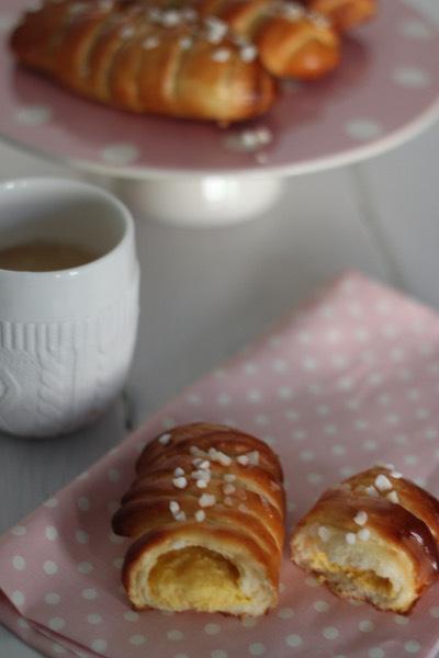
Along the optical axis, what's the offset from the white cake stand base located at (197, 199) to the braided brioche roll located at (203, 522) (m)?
Something like -0.283 m.
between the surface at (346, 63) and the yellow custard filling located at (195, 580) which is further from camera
The surface at (346, 63) lies farther out.
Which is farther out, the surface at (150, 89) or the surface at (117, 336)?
The surface at (150, 89), I'd say.
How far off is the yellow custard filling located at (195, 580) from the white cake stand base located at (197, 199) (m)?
About 0.328 m.
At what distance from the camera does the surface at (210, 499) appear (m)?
It's 0.747 m away.
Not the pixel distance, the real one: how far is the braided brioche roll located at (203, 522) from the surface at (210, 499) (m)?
Approximately 0.013 m.
